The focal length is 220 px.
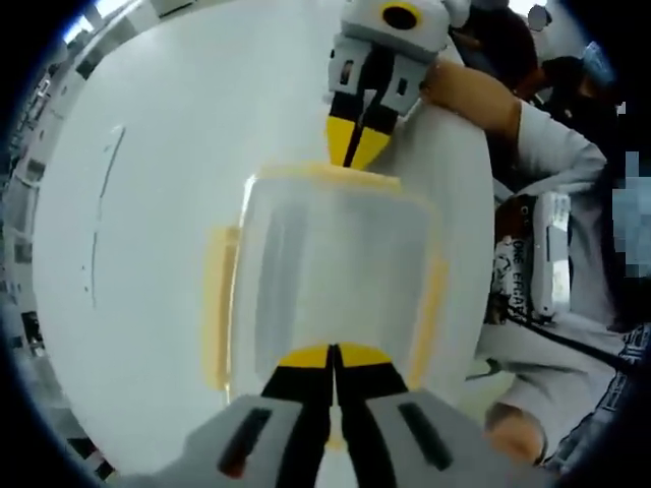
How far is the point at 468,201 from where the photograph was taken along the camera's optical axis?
8.97 inches

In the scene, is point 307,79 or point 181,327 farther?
point 307,79

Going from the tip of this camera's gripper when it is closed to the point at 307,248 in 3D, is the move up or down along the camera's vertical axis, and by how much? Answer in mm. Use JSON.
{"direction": "up", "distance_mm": 45}

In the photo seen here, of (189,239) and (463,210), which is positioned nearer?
(189,239)

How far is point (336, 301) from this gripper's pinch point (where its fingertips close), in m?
0.081

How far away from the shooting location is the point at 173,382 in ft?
0.590

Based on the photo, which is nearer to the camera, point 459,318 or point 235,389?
point 235,389

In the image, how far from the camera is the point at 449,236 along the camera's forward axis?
0.221 meters

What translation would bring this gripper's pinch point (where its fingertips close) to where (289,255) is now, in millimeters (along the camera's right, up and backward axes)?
(-36, 38, -79)

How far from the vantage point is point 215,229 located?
200 millimetres

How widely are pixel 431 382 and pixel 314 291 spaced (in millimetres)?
196

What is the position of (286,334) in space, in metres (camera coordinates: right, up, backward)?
(-0.043, -0.092, -0.198)

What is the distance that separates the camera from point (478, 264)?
224 mm

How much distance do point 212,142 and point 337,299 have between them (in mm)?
225

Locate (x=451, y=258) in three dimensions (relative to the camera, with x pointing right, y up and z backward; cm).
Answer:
(14.1, -1.8, -22.0)

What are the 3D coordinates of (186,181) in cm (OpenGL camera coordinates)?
(-16.4, 7.0, -19.9)

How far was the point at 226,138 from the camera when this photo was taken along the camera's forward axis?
0.206 metres

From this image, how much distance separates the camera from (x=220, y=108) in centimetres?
20.8

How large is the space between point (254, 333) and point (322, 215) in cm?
14.0

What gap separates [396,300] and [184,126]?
1.099ft

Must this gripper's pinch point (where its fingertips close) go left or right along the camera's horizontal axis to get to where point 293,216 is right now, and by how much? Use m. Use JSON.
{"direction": "left", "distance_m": 0.033}

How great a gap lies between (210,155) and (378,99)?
0.189 m

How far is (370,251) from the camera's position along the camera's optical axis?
0.211 metres

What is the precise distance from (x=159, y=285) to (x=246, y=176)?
0.541 feet

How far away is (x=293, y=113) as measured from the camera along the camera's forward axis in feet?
0.705
